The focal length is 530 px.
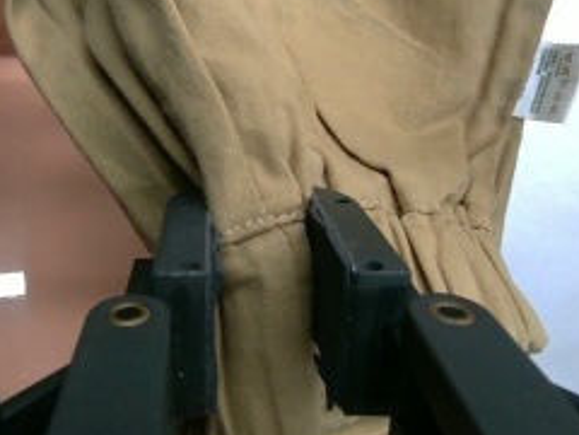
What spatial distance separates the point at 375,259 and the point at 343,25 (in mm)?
104

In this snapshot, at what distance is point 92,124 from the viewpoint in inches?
3.70

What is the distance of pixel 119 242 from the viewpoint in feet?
0.833

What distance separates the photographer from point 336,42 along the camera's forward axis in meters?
0.162

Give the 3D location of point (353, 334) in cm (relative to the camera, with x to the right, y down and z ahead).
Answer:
(0.9, 1.7, 8.1)

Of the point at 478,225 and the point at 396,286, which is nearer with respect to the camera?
the point at 396,286

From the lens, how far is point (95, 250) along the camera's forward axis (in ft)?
0.811

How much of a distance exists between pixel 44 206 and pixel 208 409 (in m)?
0.198

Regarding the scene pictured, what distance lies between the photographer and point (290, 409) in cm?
9.5

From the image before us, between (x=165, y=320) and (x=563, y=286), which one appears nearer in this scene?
(x=165, y=320)

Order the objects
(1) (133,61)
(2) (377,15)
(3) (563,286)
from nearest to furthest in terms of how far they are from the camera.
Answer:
(1) (133,61) < (2) (377,15) < (3) (563,286)

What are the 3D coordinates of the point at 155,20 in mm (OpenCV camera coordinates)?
(-23, -33, 84)

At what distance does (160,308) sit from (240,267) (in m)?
0.024

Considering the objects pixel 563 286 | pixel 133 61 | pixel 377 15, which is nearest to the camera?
pixel 133 61

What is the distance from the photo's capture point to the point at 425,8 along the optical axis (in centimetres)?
17.1

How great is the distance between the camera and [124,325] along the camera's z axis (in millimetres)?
66

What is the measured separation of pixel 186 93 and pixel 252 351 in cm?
4.6

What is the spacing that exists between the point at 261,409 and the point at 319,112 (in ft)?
0.279

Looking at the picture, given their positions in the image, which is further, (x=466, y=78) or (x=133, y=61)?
(x=466, y=78)

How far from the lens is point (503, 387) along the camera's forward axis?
0.203 feet

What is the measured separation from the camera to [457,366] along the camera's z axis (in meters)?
0.065

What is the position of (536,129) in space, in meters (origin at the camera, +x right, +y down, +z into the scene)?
(0.199, -0.072, 0.455)

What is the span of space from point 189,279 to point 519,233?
36.7cm
